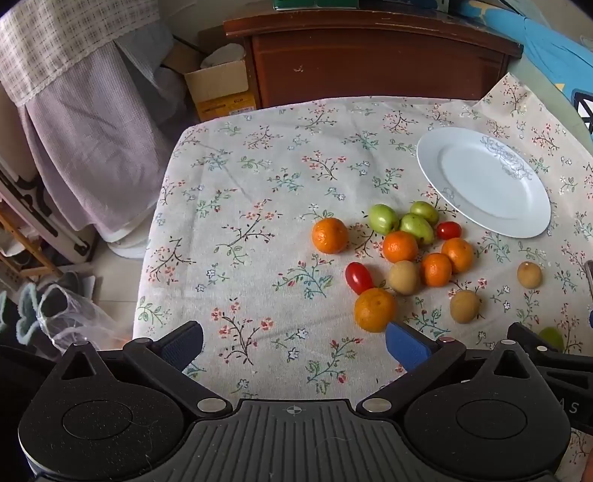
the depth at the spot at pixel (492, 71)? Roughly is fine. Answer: 347mm
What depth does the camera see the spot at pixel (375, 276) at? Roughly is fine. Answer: 243mm
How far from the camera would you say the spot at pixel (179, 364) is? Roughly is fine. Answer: 108mm
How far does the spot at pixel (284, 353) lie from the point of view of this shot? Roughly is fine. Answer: 209mm
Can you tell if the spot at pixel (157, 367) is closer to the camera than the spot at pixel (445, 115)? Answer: Yes
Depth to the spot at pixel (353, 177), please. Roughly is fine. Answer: 315mm
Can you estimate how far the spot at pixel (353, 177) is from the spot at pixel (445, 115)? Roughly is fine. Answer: 253mm
